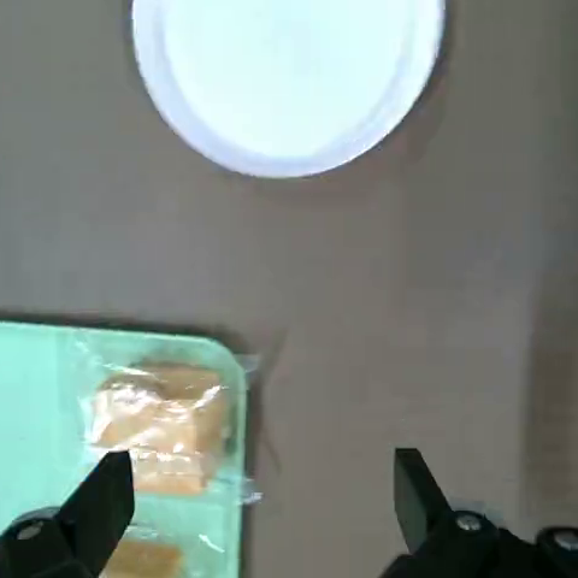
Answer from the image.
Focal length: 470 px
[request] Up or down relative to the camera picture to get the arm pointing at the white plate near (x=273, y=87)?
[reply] up
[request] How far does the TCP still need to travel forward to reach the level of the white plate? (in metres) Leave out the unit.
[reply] 0.161
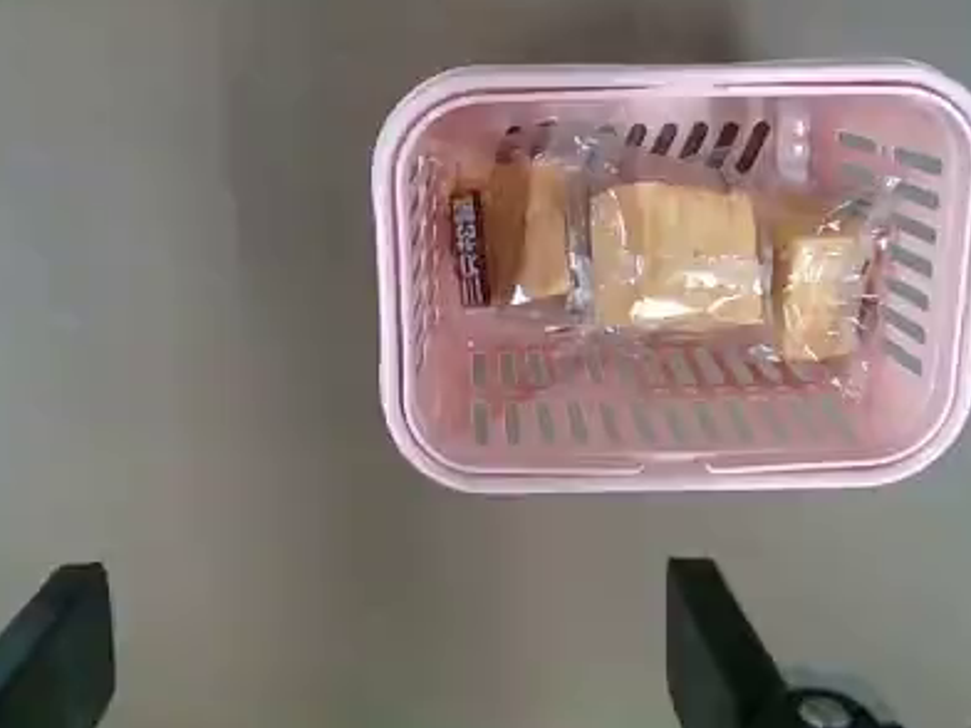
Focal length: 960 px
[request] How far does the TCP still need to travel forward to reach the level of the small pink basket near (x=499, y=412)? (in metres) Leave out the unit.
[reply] 0.346
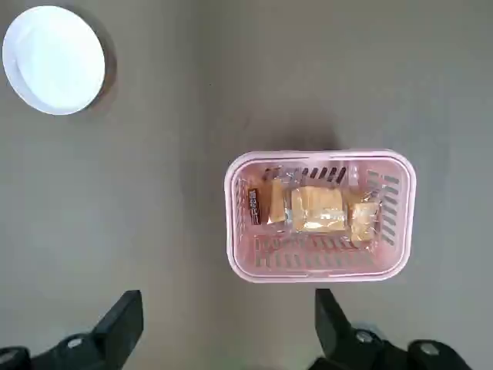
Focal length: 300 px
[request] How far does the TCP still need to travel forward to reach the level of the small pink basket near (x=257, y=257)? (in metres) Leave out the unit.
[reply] 0.357
